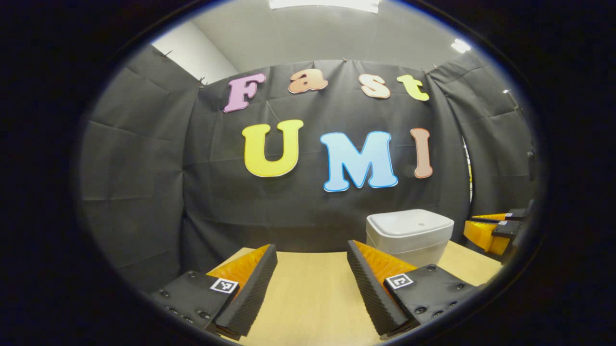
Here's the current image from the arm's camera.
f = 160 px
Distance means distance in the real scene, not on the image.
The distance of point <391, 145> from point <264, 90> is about 54.3 centimetres.
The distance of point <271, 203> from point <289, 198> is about 6.8 centimetres.
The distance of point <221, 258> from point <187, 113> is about 81.0 centimetres.
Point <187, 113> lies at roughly 55.0 centimetres from the camera.
